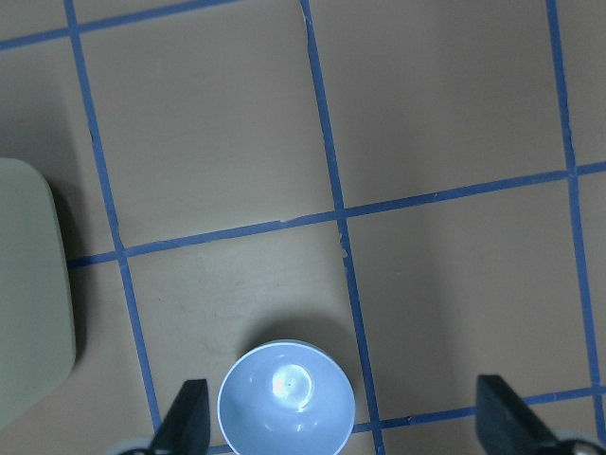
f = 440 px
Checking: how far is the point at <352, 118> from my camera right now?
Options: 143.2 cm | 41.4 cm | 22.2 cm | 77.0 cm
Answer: 41.4 cm
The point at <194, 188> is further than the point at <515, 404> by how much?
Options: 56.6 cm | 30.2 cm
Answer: 30.2 cm
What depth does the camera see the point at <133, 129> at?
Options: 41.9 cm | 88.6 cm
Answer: 41.9 cm
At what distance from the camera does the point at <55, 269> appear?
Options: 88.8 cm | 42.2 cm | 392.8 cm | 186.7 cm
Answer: 42.2 cm
